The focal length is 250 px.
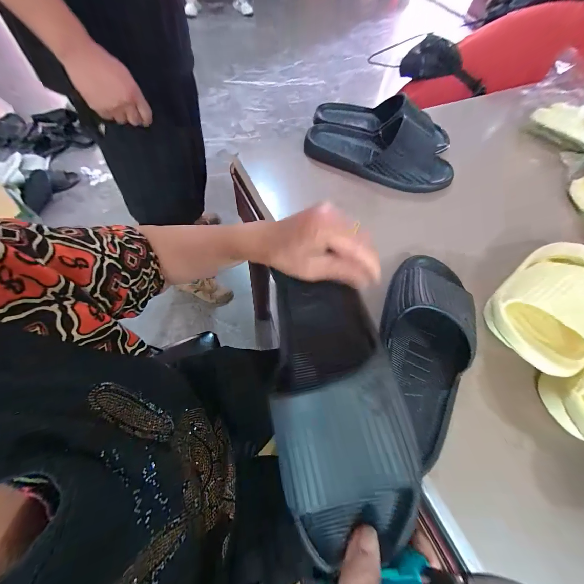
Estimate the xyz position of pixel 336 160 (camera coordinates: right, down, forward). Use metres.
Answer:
(0.084, -0.247, 0.471)

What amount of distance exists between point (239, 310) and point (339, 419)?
1.026m

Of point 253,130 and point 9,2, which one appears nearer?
point 9,2

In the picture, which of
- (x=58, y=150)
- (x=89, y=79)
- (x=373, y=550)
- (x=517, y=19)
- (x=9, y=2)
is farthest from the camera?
(x=58, y=150)

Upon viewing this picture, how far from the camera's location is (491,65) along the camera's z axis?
2.763ft

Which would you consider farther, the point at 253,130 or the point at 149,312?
the point at 253,130

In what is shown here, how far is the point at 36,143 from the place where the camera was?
5.182ft

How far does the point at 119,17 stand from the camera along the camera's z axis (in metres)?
0.592

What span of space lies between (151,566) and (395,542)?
0.198m

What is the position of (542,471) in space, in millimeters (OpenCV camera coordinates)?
(270, 194, 270)

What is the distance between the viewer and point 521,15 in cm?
74.7

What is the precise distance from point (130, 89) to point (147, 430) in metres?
0.577

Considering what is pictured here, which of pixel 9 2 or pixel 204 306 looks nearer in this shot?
pixel 9 2

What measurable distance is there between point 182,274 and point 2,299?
0.178 meters

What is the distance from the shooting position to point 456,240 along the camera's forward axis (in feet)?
1.449

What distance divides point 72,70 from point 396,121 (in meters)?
0.547

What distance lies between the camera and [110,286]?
0.255 meters

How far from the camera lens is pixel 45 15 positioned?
35.5cm

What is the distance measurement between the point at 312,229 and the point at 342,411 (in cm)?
14.9

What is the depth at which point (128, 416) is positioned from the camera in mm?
234

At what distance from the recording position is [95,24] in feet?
1.993

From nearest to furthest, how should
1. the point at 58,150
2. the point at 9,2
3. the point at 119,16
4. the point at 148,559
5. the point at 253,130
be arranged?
the point at 148,559
the point at 9,2
the point at 119,16
the point at 58,150
the point at 253,130

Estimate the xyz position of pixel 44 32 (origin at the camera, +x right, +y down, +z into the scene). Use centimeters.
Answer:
(-36.3, -38.1, 36.8)
